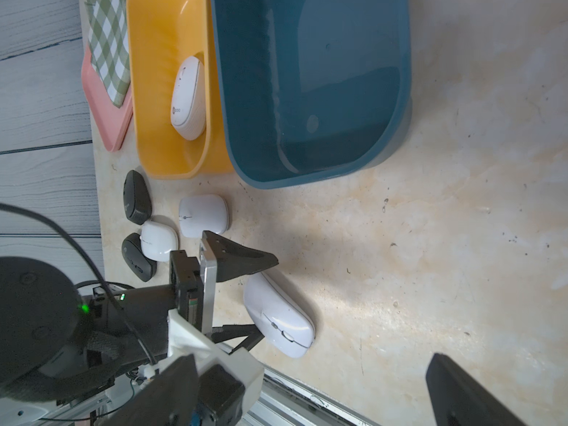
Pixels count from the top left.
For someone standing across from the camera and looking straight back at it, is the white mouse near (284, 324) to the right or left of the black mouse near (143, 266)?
Left
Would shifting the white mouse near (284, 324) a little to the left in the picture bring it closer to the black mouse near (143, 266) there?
Yes
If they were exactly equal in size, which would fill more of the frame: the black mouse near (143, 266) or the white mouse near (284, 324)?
The white mouse
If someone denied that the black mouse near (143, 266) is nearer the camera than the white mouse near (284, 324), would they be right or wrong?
Right
